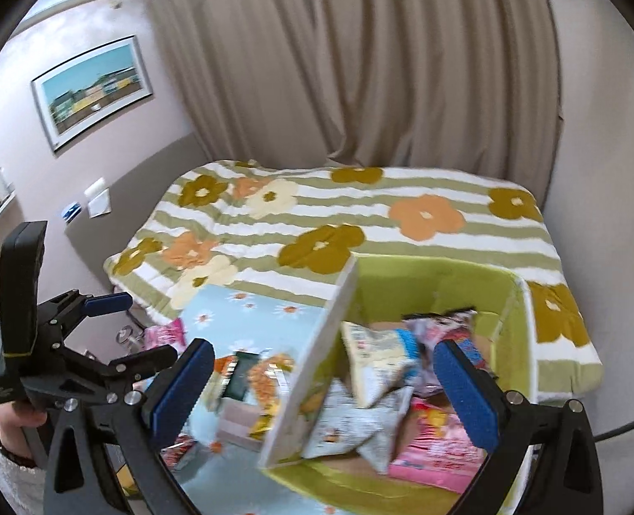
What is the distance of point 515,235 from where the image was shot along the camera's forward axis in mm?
702

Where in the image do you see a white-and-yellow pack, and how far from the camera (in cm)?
(377,360), 28.7 cm

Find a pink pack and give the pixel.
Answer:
(440, 449)

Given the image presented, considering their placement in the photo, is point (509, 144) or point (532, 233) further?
point (509, 144)

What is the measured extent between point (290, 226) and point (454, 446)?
944 mm

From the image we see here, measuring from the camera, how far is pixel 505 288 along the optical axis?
0.966ft

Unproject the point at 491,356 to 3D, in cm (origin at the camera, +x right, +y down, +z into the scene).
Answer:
(26.8, 15.0, 30.9)

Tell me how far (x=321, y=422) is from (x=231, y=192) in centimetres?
131.3

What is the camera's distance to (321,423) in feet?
0.863

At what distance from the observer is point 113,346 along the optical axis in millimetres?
1148

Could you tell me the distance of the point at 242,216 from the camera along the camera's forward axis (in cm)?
119.0

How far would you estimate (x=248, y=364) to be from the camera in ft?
1.339

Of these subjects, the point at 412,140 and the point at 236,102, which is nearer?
the point at 412,140

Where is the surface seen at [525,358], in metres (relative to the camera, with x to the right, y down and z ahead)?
(0.238, 0.112, 0.208)

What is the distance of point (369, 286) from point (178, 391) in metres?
0.329

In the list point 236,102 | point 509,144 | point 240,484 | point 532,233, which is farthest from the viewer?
point 236,102

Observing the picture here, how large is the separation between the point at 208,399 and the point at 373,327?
298mm

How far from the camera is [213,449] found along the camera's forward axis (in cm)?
30.2

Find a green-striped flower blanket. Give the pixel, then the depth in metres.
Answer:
[364,217], 0.975 metres

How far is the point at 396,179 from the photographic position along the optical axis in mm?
1102

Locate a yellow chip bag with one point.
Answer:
(271,381)

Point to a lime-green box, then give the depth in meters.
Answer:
(432, 284), 0.357 meters

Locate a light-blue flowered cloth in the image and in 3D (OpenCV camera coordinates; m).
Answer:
[246, 314], at (-0.144, 0.115, 0.507)
